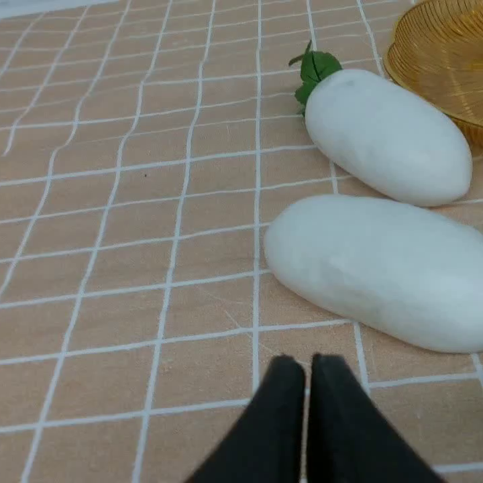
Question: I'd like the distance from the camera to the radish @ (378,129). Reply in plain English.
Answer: It's 13.1 in away.

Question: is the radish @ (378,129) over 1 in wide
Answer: Yes.

